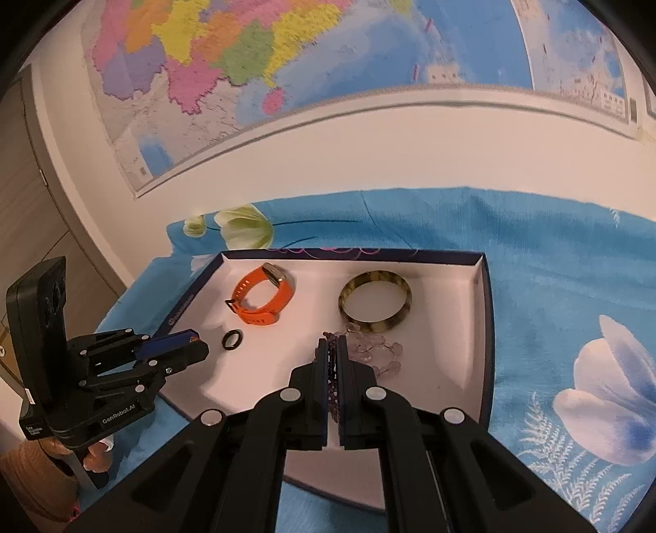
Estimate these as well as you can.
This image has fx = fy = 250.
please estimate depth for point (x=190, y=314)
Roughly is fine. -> Estimated at 26 centimetres.
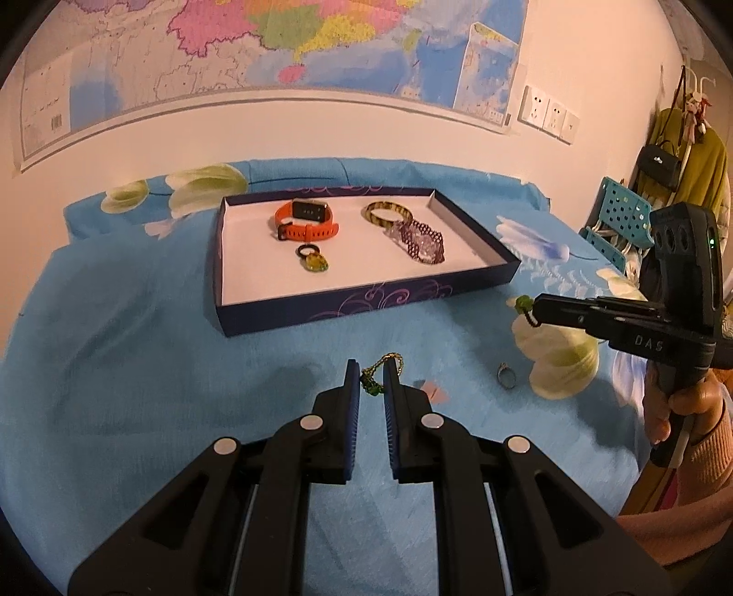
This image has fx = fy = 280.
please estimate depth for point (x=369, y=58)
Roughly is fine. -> Estimated at 30 centimetres.
